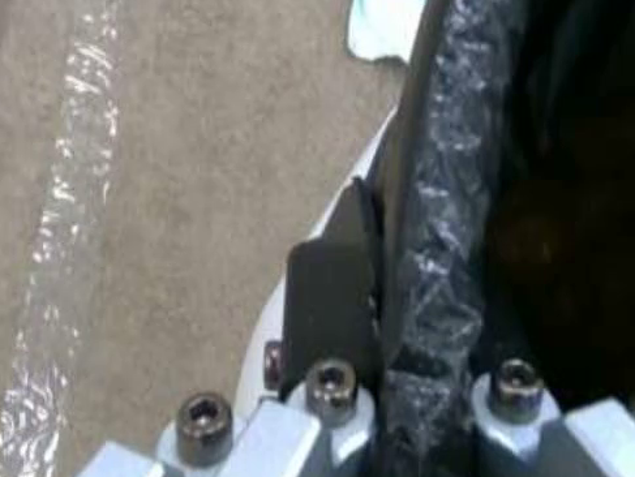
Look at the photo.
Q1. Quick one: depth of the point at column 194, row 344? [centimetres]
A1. 50.4 cm

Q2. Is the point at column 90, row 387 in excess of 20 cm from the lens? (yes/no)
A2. yes

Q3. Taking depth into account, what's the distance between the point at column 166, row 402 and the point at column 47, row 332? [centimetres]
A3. 9.9 cm

